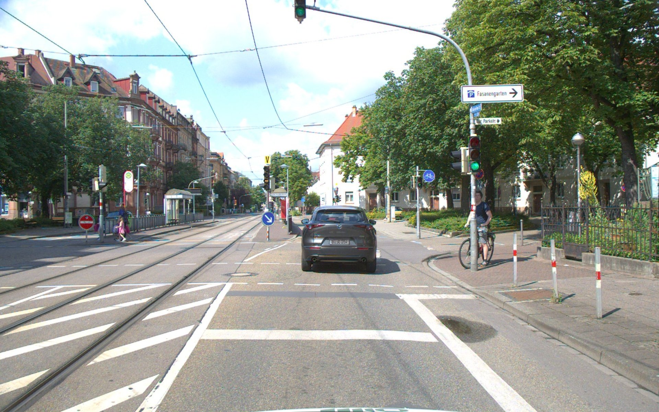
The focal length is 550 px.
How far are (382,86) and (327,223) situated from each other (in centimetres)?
2357

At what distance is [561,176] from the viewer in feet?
197

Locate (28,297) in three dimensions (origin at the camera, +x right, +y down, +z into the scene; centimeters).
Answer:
(-535, 157, 968)

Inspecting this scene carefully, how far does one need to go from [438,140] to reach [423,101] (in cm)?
240

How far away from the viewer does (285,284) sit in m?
10.7

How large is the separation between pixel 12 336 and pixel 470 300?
263 inches

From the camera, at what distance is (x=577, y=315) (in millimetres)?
7399

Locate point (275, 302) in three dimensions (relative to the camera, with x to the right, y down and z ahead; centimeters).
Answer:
(-93, 149, 867)

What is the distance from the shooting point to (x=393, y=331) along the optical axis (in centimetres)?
682

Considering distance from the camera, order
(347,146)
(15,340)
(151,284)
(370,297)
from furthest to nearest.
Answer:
(347,146) → (151,284) → (370,297) → (15,340)

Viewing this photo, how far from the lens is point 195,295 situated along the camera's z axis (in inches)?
369

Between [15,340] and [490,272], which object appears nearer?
[15,340]

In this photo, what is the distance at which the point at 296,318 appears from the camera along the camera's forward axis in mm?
7546

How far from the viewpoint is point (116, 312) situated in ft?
26.4

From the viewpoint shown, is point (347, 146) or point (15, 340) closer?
point (15, 340)

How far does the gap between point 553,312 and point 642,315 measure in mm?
1092

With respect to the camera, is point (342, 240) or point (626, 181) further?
point (626, 181)

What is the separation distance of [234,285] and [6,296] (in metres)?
3.98

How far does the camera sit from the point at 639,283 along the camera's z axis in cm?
947

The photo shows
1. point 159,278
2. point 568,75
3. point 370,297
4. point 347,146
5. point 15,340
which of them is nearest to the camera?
point 15,340

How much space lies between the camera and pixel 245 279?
1143 centimetres

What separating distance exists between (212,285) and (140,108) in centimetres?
7243

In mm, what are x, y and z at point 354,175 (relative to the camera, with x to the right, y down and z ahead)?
(2596, -3533, 75611)
